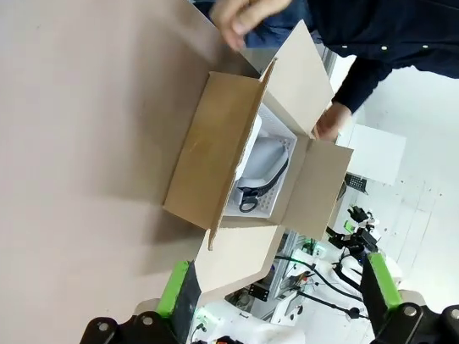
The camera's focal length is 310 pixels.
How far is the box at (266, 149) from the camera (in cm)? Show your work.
Real span ≈ 40.2 cm
Edge pixels: (237, 235), (308, 32)
Apparent span = √((308 − 237)² + (235 − 32)²) = 215 px
Distance = focal length × real span ÷ apparent span = 310 × 40.2 ÷ 215 = 58.0 cm
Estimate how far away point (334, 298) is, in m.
3.080
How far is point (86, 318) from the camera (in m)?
0.404
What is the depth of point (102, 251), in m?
0.410
